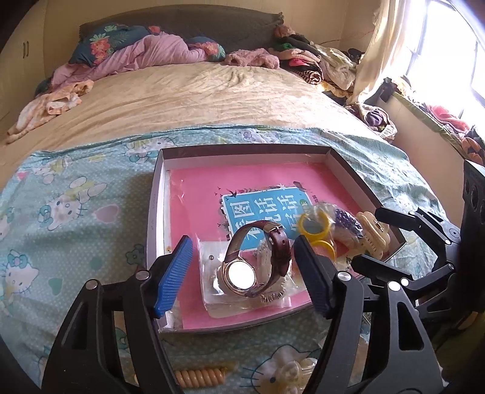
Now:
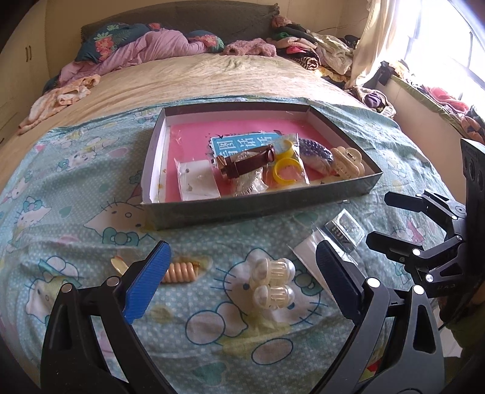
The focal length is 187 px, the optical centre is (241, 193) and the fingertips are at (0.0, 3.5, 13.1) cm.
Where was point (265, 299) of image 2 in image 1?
out of view
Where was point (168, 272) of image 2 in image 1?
[196, 378]
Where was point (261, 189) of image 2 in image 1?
[293, 291]
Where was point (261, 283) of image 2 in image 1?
[291, 383]
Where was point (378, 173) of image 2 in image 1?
[403, 245]
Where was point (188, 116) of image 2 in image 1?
[193, 159]
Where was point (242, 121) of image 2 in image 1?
[256, 166]
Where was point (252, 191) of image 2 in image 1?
[282, 295]
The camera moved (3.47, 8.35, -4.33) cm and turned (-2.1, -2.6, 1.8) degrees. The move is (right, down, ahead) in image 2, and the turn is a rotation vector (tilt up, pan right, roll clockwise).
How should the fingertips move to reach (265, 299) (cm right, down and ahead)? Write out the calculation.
In image 1: out of view, so can't triangulate
Estimated depth ≈ 12.5 cm
Right of the camera ≈ 1.8 cm
Down from the camera ≈ 8.1 cm
From the fingertips = (right, down, depth) - fingertips = (1.8, 8.1, 12.5) - (0.0, 3.5, 13.1) = (1.8, 4.6, -0.6) cm
Between the fingers? no
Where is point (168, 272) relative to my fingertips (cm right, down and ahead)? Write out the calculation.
In image 1: (196, 378)
Lens distortion: too large to triangulate
Estimated depth ≈ 14.0 cm
Right of the camera ≈ -6.2 cm
Down from the camera ≈ 6.8 cm
From the fingertips = (right, down, depth) - fingertips = (-6.2, 6.8, 14.0) - (0.0, 3.5, 13.1) = (-6.2, 3.3, 0.9) cm
Between the fingers? no
